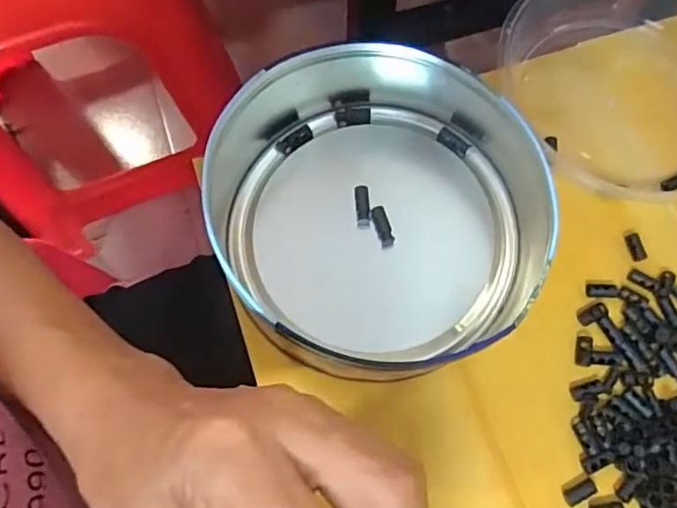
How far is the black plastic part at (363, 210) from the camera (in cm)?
37.0
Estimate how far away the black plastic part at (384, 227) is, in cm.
36.5
